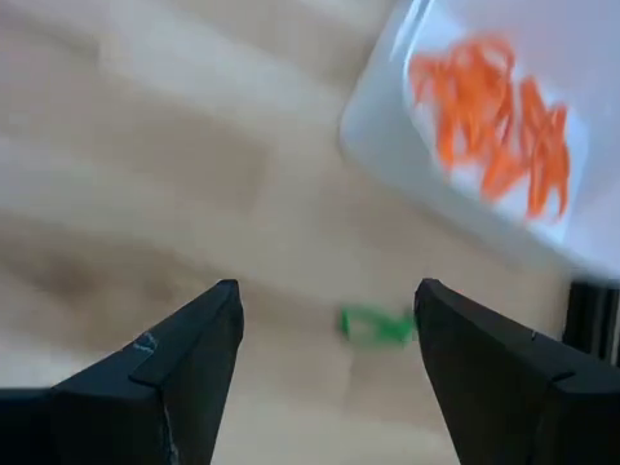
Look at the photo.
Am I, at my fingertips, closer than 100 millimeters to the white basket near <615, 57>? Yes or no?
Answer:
No
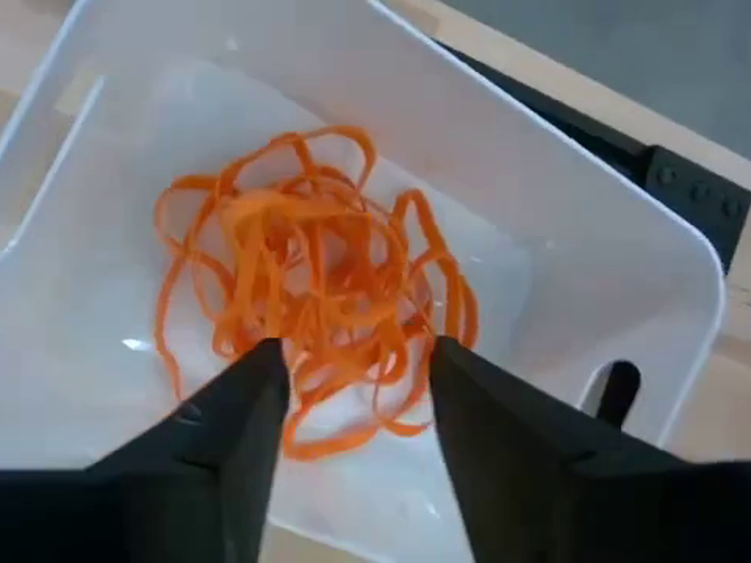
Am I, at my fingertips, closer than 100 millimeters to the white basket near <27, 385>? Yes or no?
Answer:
No
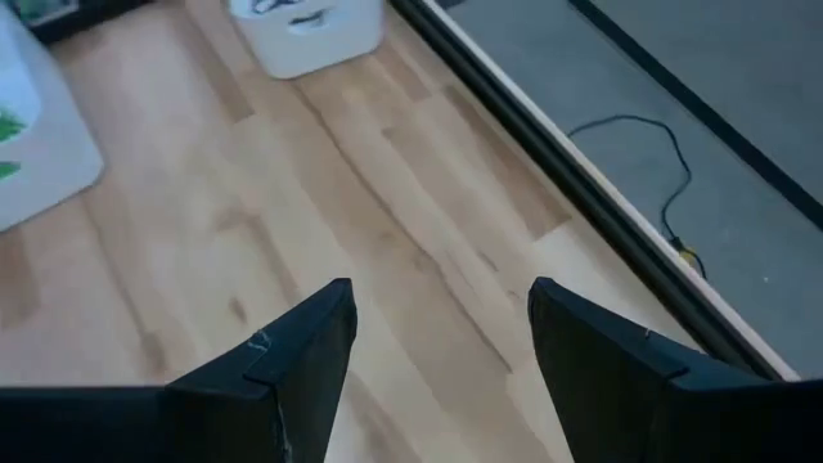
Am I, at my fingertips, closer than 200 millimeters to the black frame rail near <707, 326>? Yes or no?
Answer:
No
